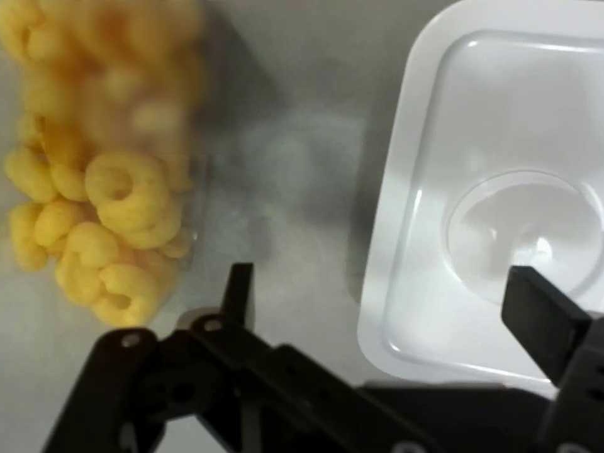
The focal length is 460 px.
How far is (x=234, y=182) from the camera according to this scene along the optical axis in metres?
0.227

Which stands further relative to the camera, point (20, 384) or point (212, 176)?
point (20, 384)

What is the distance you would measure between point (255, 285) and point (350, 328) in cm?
5.6

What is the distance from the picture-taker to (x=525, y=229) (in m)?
0.167

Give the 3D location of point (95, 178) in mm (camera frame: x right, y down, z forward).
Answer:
(-81, -19, 181)

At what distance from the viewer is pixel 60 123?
17.2 cm

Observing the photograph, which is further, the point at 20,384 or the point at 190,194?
the point at 20,384

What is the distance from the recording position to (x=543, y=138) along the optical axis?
15.9cm

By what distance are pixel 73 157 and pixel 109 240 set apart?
1.48 inches

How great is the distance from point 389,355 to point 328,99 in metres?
0.118

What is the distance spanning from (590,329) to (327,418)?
0.255ft

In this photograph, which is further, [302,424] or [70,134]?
[70,134]

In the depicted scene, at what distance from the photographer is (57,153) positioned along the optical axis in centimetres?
17.8

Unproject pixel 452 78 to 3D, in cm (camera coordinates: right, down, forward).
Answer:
(5.1, -5.1, 15.8)

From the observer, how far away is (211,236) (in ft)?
0.798

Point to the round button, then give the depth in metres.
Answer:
(525,236), 0.168 metres

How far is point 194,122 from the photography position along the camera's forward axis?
20.6cm

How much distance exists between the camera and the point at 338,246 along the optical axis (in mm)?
228
